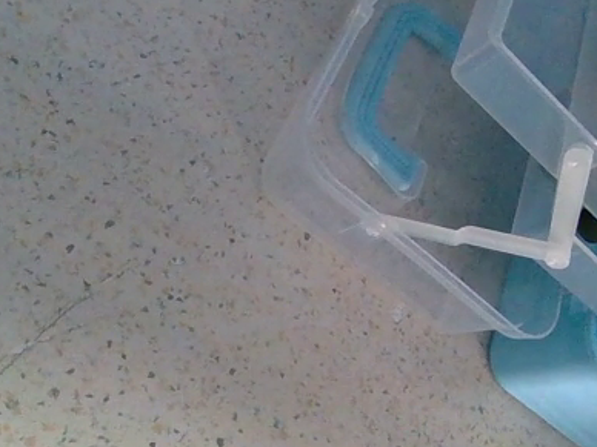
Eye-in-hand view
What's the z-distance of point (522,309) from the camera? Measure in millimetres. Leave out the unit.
301
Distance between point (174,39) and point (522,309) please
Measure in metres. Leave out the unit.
0.214
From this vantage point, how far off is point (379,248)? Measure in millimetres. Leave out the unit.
269
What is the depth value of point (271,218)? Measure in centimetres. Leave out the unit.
27.9
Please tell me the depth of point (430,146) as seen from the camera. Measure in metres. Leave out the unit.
0.360
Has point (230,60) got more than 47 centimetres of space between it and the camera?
no
